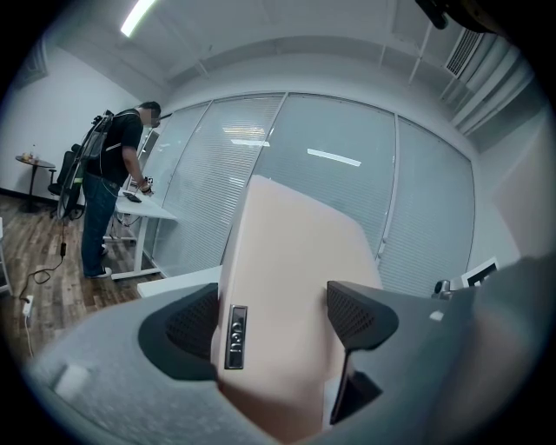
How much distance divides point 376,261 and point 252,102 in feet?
6.387

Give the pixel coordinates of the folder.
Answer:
(291, 260)

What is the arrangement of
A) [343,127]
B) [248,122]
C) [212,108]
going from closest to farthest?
[343,127]
[248,122]
[212,108]

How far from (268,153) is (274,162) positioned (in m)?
0.104

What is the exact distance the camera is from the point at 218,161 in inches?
46.08

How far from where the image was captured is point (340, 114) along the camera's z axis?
0.927 meters

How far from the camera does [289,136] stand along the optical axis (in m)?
1.014

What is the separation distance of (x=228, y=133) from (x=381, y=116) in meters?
1.528

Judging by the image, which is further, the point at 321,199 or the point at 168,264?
the point at 168,264

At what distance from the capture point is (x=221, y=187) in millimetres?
1117

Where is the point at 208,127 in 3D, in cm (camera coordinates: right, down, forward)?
(-85.1, -114.5, 130.0)

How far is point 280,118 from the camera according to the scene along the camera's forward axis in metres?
1.061

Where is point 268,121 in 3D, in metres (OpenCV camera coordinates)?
(-0.083, -0.956, 1.086)

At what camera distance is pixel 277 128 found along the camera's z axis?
3.452ft

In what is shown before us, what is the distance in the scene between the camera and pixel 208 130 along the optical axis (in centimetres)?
128.8

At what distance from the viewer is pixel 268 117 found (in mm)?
1095

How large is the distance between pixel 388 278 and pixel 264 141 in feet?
4.839

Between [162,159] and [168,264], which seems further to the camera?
[162,159]
